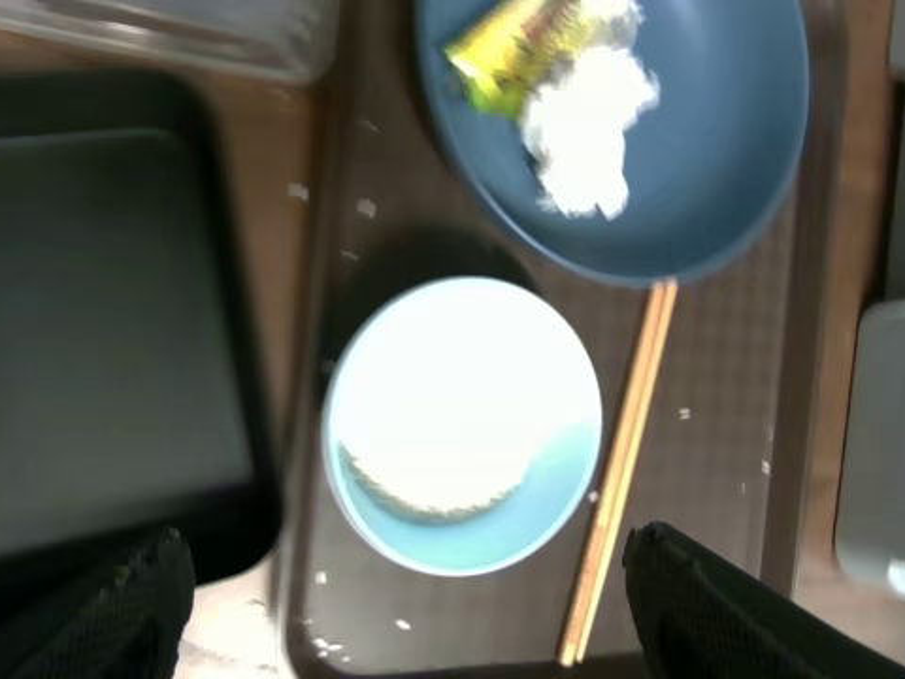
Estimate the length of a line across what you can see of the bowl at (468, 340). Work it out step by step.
Actual size ≈ 12.3 cm
Edge pixels: (454, 576), (469, 278)
Size in pixels = √((469 - 454)² + (576 - 278)²) = 298 px
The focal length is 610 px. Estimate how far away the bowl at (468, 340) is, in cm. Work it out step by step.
Depth = focal length · actual size / size in pixels = 610 · 12.3 / 298 = 25.2 cm
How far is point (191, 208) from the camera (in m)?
0.255
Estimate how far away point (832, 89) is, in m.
0.361
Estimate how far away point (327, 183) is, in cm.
27.2
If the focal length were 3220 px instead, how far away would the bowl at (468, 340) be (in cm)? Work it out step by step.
Depth = focal length · actual size / size in pixels = 3220 · 12.3 / 298 = 132.9 cm
